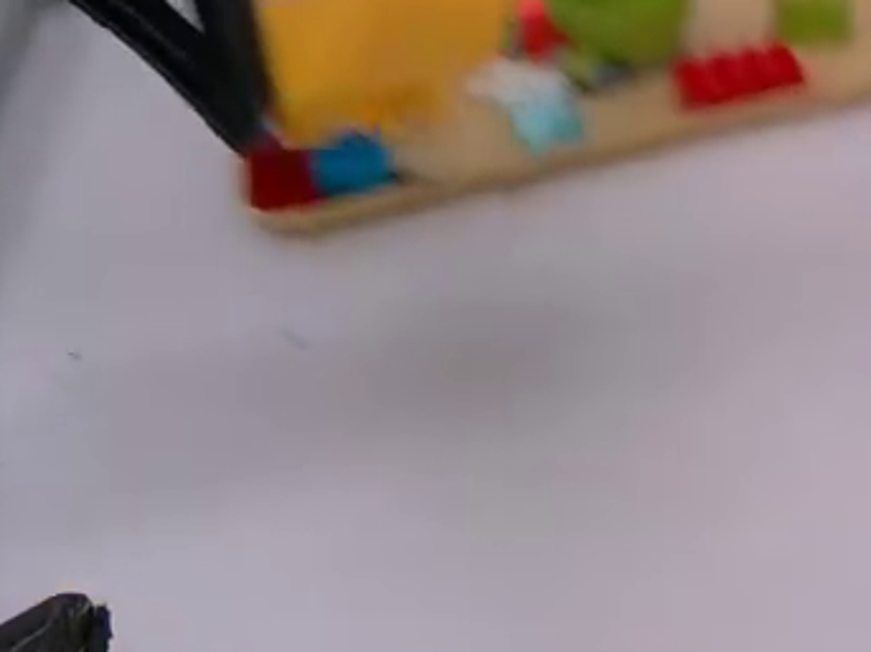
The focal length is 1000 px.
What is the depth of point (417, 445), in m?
0.381
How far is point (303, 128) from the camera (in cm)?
17.3
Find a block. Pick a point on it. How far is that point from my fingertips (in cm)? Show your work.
Where the fingertips would meet: pixel (594, 647), depth ≈ 9.5 cm
Block: pixel (813, 11), depth ≈ 53.5 cm
Forward = object depth - fingertip depth = 53.5 - 9.5 = 44.0 cm
Right of the fingertips ≈ 12.1 cm
Down from the fingertips ≈ -18.1 cm
Distance = sqrt(forward^2 + right^2 + down^2) = sqrt(44.0^2 + 12.1^2 + (-18.1)^2) = 49.1 cm
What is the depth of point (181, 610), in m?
0.340
